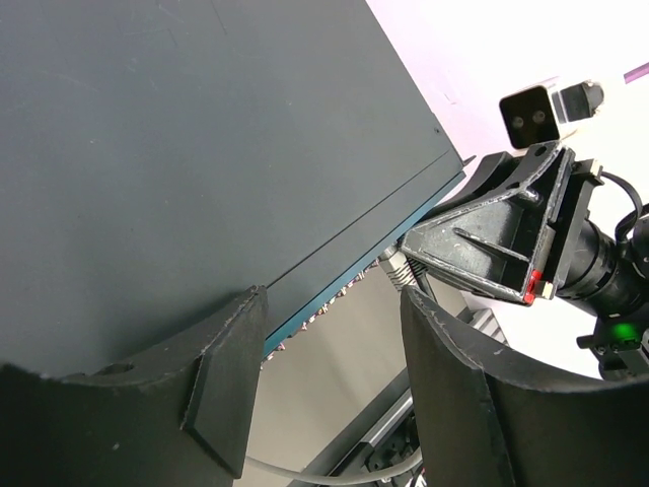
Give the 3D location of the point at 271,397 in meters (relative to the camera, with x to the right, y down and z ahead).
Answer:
(-0.071, 0.187, 0.482)

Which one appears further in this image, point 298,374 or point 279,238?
point 298,374

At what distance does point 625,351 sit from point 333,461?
37.7 centimetres

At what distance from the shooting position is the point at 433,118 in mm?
253

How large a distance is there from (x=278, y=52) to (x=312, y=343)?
41.1 cm

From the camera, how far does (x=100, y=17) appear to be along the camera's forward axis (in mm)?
148

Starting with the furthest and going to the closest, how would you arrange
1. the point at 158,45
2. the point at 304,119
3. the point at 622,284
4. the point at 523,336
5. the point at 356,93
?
the point at 523,336, the point at 622,284, the point at 356,93, the point at 304,119, the point at 158,45

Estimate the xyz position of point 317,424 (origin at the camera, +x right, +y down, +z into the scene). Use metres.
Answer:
(-0.015, 0.233, 0.511)

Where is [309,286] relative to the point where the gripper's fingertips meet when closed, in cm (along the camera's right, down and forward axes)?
(-0.9, -0.1, 2.1)

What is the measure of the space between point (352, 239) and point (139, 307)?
0.098m

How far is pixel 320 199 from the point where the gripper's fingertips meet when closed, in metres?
0.054

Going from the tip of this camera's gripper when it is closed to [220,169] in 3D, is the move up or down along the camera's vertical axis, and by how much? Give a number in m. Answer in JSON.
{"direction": "up", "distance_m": 0.049}

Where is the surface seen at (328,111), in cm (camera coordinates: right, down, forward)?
(-0.1, -6.8, 20.2)

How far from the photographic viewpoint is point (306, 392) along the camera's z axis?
0.512m

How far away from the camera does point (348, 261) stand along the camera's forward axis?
185mm

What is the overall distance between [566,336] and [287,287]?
0.723 m

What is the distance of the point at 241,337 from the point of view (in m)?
0.111

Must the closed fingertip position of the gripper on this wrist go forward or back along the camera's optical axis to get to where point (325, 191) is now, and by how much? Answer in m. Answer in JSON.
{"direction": "forward", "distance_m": 0.039}

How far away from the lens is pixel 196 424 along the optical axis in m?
0.075

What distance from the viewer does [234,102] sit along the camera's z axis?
0.565 ft

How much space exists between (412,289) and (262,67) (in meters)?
0.126

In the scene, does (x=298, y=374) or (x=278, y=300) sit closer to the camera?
(x=278, y=300)

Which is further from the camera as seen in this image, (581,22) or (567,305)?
(567,305)

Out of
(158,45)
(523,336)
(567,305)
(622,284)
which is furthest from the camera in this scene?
(523,336)

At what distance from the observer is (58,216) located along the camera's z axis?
12.5 centimetres

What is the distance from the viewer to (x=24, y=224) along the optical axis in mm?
119

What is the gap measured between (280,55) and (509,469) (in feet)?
0.629
